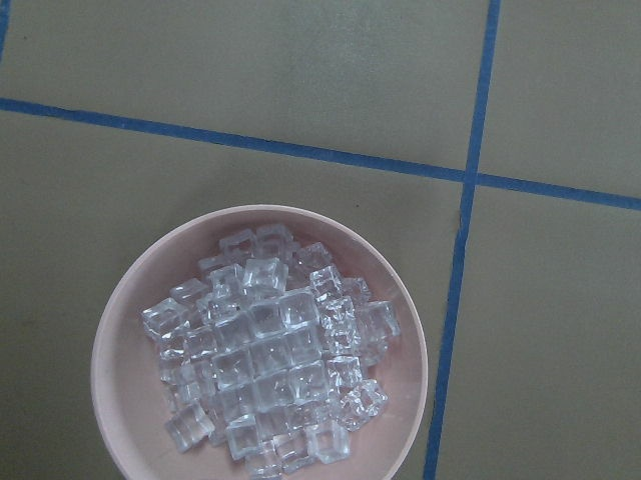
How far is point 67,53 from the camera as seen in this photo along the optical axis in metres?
0.384

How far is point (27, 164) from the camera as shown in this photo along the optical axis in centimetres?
37.8

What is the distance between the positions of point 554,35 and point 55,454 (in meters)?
0.540

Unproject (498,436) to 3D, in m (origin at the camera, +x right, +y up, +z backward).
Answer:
(0.145, -0.163, -0.379)

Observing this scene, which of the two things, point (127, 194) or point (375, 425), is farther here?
point (127, 194)

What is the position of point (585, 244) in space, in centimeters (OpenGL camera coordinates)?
(22.2, -0.5, -38.9)

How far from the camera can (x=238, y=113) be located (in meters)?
0.386

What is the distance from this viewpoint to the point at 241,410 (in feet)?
1.044

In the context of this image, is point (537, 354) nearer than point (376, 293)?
No

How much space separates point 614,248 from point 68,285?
0.453 meters

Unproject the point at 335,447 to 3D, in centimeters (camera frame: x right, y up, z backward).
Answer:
(0.9, -14.6, -32.4)

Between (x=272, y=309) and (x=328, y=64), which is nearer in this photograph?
(x=272, y=309)

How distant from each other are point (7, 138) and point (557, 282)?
18.52 inches

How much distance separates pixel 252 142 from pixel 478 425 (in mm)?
298

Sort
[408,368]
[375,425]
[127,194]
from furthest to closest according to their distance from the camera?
[127,194], [375,425], [408,368]

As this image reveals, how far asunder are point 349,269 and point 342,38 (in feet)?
0.655

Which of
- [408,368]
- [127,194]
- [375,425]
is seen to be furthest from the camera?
[127,194]

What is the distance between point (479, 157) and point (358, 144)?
0.103 metres

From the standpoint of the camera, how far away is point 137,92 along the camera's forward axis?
38.4 centimetres

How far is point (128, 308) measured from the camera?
0.298 metres

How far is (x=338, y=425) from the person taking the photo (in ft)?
1.071

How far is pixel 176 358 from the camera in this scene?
0.330 meters

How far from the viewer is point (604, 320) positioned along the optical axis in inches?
15.23
